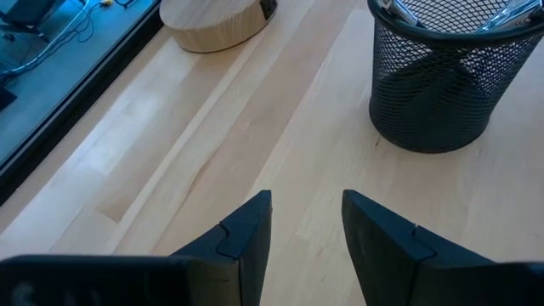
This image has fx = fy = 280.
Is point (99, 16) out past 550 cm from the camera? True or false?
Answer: False.
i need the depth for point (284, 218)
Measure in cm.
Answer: 20.3 cm.
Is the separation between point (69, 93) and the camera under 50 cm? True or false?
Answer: True.
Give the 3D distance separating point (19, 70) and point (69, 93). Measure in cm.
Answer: 320.6 cm.
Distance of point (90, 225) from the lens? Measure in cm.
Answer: 24.5 cm.
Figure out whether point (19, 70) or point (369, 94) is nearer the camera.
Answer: Point (369, 94).
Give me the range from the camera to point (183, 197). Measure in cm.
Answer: 23.4 cm.
